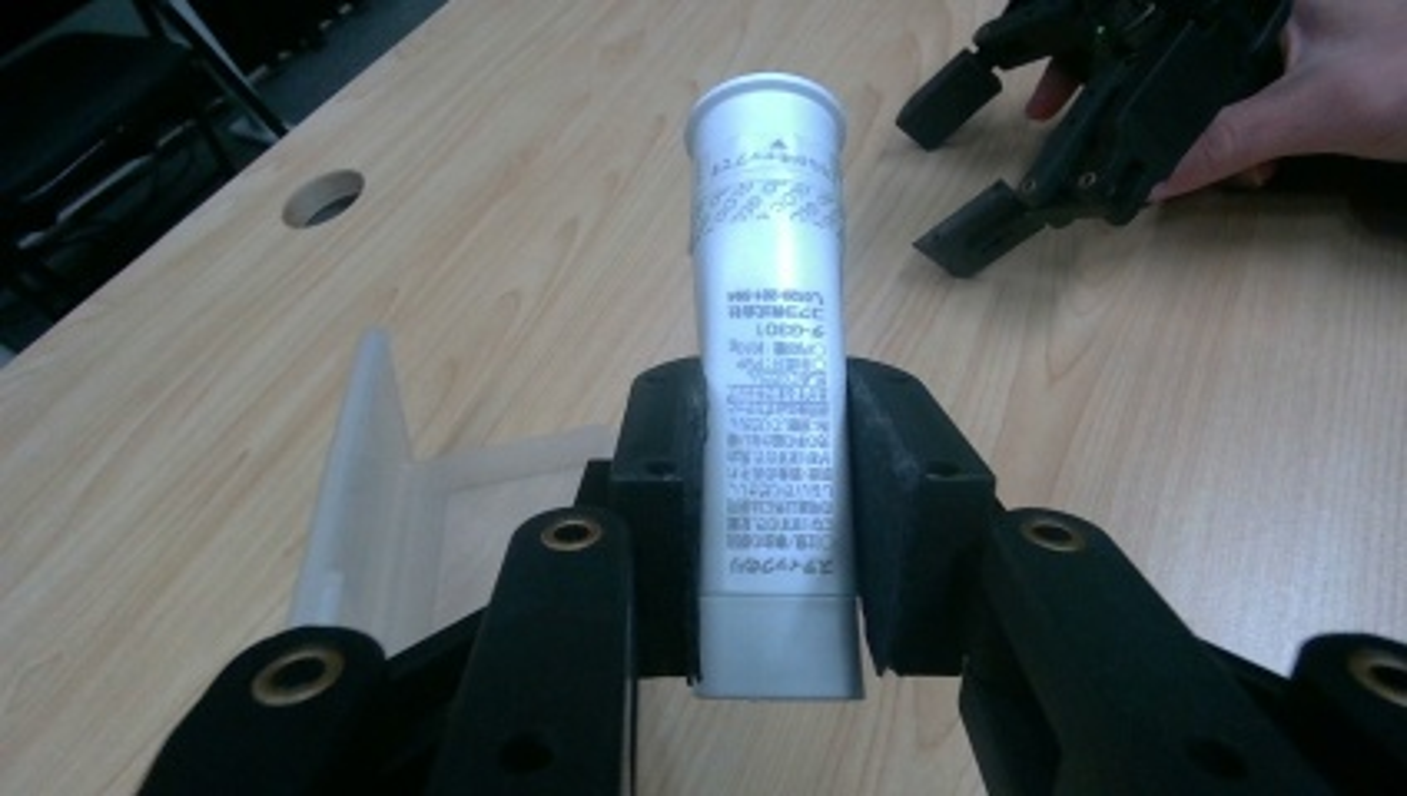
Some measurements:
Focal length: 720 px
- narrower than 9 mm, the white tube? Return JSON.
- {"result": false}
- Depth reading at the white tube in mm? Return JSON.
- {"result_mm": 99}
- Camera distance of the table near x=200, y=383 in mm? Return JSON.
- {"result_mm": 329}
